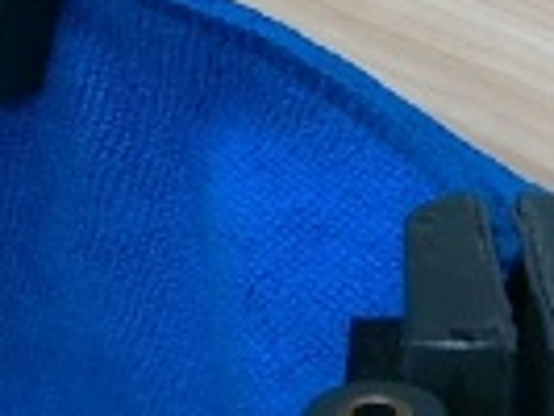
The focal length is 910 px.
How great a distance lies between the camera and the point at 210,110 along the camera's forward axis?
0.511 ft

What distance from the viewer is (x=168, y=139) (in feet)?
0.52

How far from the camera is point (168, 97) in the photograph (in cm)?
15.7

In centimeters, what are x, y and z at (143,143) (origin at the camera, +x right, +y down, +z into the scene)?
(-2.2, -1.1, 16.1)

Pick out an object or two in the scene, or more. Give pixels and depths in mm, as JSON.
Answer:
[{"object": "cloth", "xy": [143, 276], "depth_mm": 168}]

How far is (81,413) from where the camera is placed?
181 mm

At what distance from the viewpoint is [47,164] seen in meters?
0.17

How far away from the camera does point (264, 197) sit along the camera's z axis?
0.15 metres

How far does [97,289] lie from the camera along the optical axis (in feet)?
0.56

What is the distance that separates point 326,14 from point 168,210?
0.699ft

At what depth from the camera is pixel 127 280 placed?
16.9 cm

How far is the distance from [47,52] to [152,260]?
40 mm

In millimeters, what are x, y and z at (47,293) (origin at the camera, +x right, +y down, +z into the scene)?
(-42, 16, 176)
